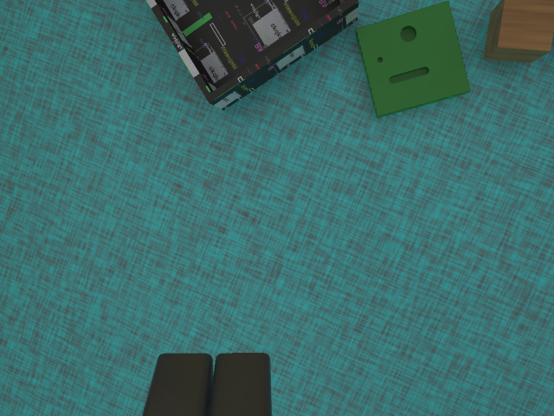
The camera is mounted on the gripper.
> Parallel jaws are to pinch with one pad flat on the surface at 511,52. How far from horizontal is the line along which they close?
1°
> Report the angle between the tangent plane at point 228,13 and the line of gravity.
90°
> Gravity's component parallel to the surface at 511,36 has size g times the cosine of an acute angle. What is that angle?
90°
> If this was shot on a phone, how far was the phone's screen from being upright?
80°
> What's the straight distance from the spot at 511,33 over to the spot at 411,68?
7 cm
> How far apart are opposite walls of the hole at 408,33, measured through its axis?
1 cm
